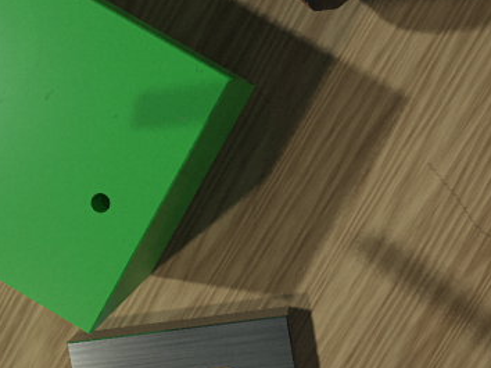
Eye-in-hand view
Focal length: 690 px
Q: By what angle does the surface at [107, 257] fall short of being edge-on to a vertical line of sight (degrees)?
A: 90
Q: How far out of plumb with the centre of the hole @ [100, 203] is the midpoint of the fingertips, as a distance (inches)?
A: 1.3
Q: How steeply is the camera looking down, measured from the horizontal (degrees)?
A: 81
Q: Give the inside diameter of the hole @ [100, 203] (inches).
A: 0.2
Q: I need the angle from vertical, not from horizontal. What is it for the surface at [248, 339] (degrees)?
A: 90
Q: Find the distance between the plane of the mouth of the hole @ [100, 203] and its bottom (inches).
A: 0.3
